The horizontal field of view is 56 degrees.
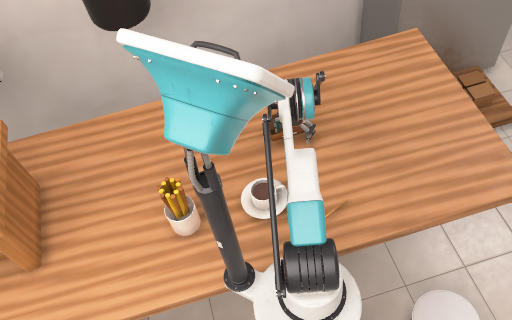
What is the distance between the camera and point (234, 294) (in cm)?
233.2

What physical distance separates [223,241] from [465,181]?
99.6 cm

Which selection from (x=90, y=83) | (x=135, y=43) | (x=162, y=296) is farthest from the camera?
(x=90, y=83)

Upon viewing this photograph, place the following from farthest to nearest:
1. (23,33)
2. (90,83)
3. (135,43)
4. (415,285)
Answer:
(90,83) > (23,33) > (415,285) > (135,43)

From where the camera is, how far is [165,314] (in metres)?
2.31

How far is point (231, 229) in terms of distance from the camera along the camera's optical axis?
1.11 meters

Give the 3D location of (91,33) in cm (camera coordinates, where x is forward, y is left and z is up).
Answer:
(251.8, 85.2, 65.5)

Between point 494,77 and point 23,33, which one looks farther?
point 494,77

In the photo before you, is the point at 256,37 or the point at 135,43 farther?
the point at 256,37

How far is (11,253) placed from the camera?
157.2 cm

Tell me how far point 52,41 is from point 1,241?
1.33 meters

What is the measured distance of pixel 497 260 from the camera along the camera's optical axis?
2291 millimetres

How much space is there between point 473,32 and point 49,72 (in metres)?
2.33

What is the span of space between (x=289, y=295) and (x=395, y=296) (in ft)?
3.99

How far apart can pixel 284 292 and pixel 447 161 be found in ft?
3.11

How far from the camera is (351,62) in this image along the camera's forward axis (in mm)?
2094

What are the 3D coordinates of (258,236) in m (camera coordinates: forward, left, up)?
(1.664, -0.009, -0.262)

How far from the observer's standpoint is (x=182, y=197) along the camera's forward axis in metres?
1.55

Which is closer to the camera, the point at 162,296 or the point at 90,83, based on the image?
the point at 162,296

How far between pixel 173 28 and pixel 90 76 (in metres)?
0.55

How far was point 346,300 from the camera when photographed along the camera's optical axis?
1.29 m

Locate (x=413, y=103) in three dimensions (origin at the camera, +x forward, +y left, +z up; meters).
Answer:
(1.928, -0.624, 0.224)

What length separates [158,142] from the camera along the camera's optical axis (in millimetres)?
1952
